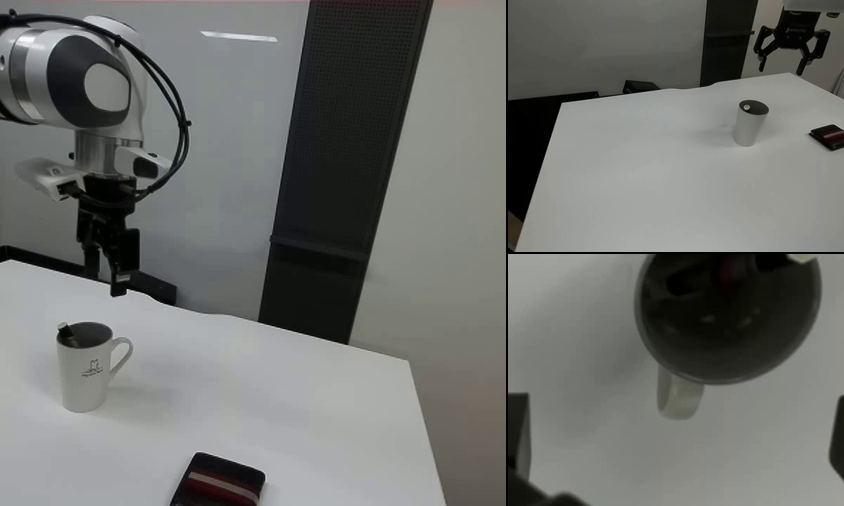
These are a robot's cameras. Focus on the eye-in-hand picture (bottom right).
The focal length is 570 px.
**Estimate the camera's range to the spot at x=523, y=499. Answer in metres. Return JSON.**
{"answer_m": 0.102}

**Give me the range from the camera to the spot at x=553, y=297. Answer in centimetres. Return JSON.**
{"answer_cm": 37.4}

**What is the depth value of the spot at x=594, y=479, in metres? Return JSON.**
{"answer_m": 0.432}

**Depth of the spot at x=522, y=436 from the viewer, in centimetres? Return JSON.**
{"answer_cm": 13.2}

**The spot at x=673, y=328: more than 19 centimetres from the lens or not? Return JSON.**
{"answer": true}

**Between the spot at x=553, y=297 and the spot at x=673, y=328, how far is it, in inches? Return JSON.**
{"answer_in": 3.3}

